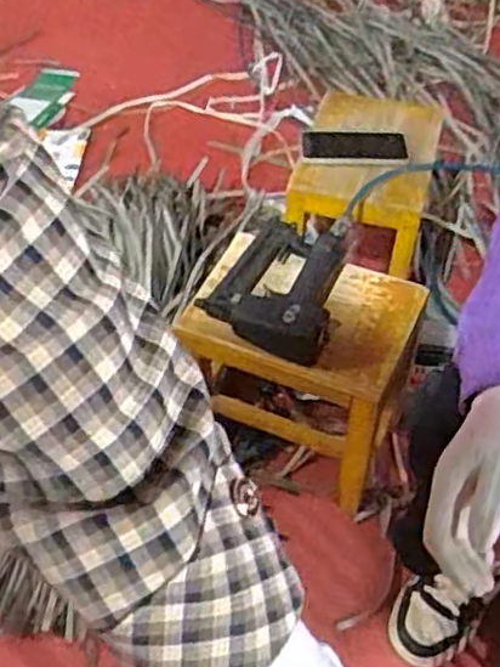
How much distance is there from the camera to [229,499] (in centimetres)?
27.7

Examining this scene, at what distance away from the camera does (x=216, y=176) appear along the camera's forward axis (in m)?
1.625

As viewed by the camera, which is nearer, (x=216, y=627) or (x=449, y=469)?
(x=216, y=627)

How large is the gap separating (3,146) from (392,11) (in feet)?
6.510

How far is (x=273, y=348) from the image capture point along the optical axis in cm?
93.2

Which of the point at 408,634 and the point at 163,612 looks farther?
the point at 408,634

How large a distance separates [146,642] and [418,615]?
783mm

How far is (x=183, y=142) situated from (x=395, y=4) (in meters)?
0.705

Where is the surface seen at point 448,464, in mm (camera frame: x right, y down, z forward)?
(146, 98, 576)

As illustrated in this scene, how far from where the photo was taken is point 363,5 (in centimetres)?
198.8

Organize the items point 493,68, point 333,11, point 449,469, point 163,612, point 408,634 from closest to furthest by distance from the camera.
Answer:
point 163,612, point 449,469, point 408,634, point 493,68, point 333,11

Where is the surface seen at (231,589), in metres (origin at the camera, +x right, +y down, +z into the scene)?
(-0.006, 0.087, 0.258)

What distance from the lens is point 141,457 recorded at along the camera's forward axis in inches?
10.15

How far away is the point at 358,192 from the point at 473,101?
2.543 ft

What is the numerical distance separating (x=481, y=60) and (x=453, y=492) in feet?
5.062

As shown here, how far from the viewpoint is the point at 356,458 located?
115.0 centimetres

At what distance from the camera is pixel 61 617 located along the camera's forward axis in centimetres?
97.6

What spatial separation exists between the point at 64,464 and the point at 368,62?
171.5 centimetres

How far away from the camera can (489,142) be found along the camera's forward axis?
169.5 cm

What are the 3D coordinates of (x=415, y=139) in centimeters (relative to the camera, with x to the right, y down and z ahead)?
(25.2, -29.5, 122.3)

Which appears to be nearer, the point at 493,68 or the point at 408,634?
the point at 408,634

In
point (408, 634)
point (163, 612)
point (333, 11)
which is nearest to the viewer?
point (163, 612)

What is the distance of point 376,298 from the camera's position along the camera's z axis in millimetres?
993
